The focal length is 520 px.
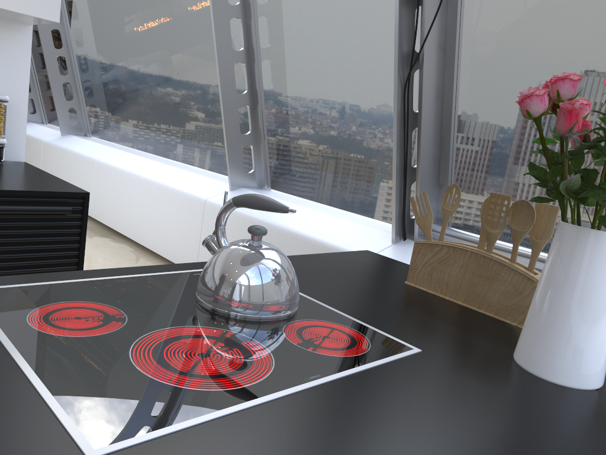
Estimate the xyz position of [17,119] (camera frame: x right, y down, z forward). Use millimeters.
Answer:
(-1408, -530, 2588)

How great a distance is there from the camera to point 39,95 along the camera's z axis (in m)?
7.44

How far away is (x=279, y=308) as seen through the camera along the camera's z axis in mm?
1049

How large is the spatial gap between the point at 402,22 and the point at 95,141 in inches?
177

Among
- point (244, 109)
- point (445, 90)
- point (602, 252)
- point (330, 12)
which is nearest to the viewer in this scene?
point (602, 252)

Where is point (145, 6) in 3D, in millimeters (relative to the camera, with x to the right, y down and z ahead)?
(-1405, -1964, 4675)

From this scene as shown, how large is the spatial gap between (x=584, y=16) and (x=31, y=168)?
2526 millimetres

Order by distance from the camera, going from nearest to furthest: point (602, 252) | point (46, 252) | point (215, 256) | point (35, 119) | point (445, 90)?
1. point (602, 252)
2. point (215, 256)
3. point (46, 252)
4. point (445, 90)
5. point (35, 119)

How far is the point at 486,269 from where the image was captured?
52.0 inches

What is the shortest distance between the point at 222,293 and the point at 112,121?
5428mm

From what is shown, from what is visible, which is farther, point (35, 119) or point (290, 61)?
point (35, 119)

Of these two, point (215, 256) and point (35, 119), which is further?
point (35, 119)

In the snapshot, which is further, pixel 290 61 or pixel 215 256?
pixel 290 61

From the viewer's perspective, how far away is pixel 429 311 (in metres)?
1.26

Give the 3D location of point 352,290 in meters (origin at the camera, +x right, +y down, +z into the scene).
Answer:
(0.13, 0.16, 1.33)

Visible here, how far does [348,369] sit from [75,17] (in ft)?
20.2

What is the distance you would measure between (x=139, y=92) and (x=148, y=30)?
27.0 inches

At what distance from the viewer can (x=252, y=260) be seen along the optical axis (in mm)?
1046

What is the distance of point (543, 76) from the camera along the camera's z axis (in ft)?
7.72

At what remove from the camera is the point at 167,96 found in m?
4.84

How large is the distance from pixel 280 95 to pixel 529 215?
2.69 metres

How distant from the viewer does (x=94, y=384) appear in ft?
2.29

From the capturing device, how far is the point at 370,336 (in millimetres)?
1032
